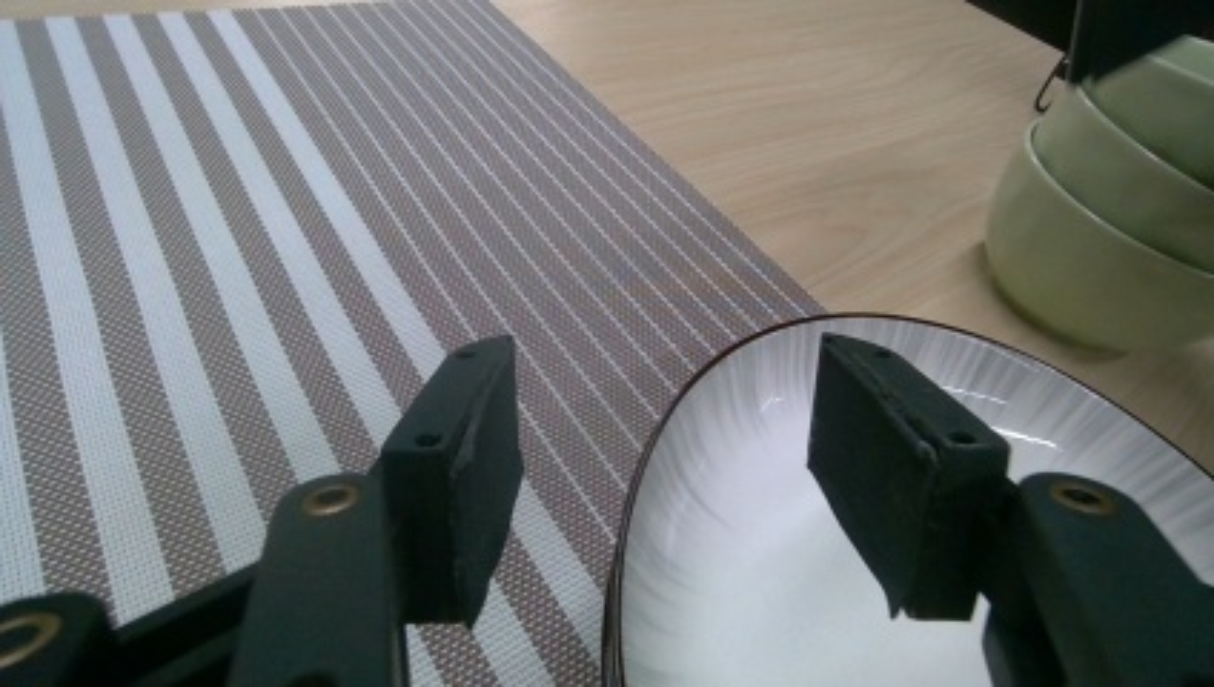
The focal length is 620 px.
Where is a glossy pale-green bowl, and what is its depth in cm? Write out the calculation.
Position in the image: (1100, 290)
Edges: (996, 196), (1181, 345)
Size in the image = sqrt((1181 - 996)**2 + (345 - 196)**2) = 238 px
True size ~ 9.6 cm
Depth = focal length * true size / size in the image = 620 * 9.6 / 238 = 25.0 cm
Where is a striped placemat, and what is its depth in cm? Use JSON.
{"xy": [327, 193], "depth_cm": 25.4}
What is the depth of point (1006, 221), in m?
0.27
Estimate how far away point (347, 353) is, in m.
0.20
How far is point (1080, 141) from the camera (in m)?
0.23
